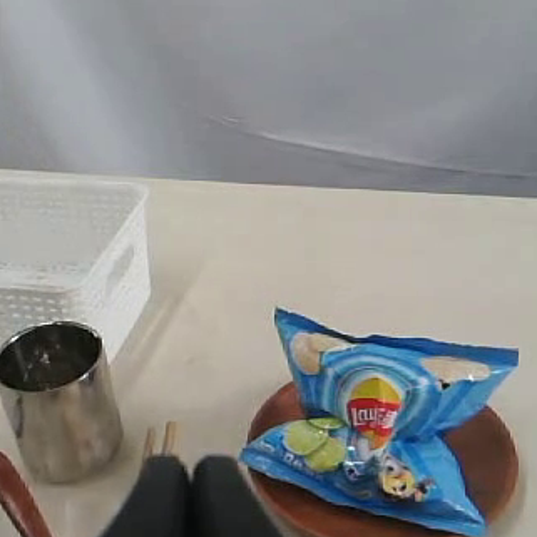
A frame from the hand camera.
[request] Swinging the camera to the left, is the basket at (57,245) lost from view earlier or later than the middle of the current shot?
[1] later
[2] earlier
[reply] 1
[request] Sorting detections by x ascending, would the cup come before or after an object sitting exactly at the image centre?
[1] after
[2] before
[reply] 2
